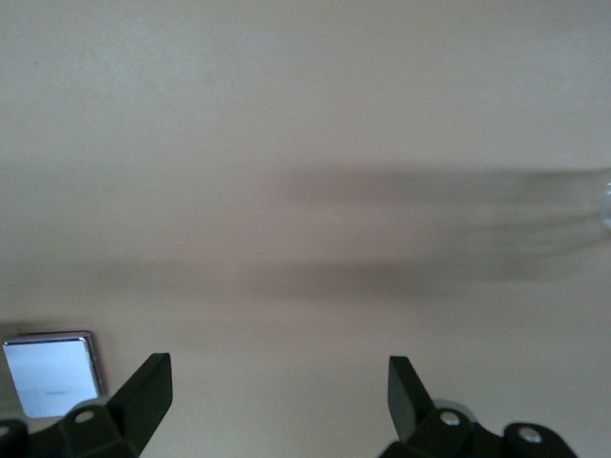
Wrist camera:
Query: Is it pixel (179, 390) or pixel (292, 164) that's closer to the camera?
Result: pixel (292, 164)
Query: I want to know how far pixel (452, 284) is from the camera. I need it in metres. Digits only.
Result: 0.343
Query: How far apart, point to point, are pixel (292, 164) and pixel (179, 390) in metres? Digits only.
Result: 0.257
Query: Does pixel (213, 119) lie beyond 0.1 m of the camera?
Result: yes
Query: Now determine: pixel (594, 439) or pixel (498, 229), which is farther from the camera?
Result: pixel (594, 439)
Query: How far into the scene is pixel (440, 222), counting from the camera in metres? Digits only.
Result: 0.326
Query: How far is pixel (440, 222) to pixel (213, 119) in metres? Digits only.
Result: 0.213
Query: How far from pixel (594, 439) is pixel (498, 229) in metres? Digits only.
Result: 0.275
